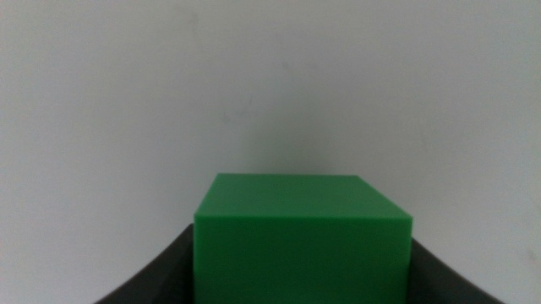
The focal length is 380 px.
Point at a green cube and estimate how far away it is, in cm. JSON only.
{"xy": [303, 236], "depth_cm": 9.5}
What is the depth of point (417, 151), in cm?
17.2
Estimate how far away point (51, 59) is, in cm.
15.7
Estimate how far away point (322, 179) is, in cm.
14.3
